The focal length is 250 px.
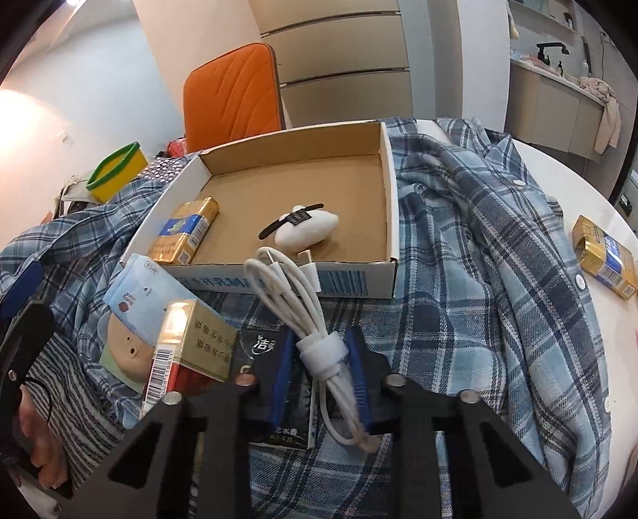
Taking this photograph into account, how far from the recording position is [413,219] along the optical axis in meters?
0.184

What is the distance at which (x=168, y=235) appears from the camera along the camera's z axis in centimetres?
21.8

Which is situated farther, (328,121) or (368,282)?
(328,121)

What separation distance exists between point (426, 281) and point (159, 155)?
322.5 cm

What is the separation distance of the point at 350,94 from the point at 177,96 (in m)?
1.295

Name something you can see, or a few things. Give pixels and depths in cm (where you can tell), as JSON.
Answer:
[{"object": "dark packet", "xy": [298, 417], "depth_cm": 9.7}, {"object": "bundled white cable", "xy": [315, 343]}, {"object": "red-gold carton", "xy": [191, 352], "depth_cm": 10.6}, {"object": "black hair tie", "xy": [299, 217]}, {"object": "blue plaid shirt", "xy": [481, 238], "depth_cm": 15.1}, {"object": "shallow cardboard box", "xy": [390, 190], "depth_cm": 15.4}]

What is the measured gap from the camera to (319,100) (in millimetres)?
846

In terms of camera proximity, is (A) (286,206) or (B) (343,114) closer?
(A) (286,206)

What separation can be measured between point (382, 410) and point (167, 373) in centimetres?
9.6

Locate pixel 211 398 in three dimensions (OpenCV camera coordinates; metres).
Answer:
(-0.035, 0.045, 0.066)

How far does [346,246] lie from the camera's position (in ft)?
0.603

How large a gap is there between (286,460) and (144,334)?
11.0cm

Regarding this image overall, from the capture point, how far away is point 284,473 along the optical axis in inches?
3.79

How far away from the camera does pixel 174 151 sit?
227.3 centimetres

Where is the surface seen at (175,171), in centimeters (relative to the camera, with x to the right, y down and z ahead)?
(-25.6, -16.1, 36.9)

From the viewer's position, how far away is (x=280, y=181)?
25.8 cm

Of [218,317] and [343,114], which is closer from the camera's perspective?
[218,317]

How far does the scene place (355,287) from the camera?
144mm
